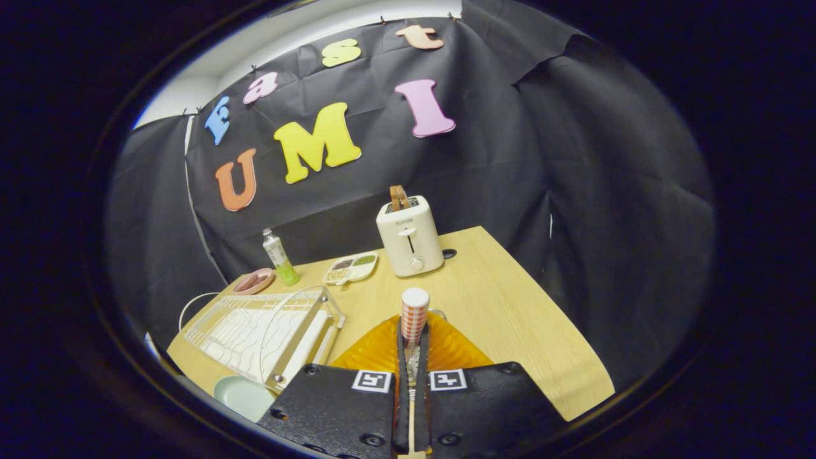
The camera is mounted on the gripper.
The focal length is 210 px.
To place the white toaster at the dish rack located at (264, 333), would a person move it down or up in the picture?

Down.

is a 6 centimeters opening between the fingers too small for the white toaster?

Yep.

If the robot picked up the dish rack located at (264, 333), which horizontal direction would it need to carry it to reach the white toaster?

Right.

